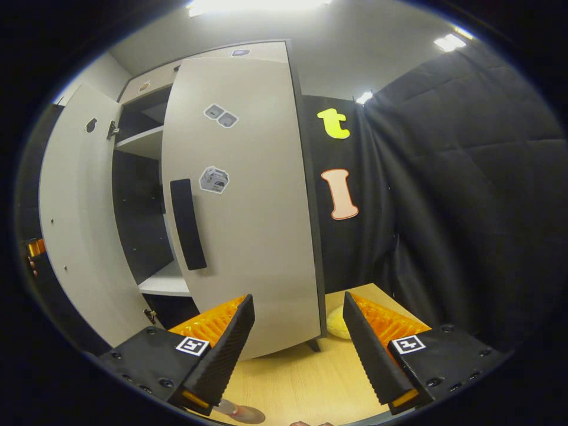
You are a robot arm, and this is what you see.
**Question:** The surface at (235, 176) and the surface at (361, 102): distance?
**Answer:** Best guess: 1488 mm.

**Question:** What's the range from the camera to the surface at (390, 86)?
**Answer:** Somewhere near 808 mm.

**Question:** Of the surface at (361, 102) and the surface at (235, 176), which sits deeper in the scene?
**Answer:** The surface at (361, 102) is further.

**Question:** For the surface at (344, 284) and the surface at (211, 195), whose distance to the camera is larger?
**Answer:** It would be the surface at (344, 284).

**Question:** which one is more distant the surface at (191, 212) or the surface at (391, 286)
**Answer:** The more distant is the surface at (391, 286).

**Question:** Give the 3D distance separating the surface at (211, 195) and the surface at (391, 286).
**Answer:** 1167 mm

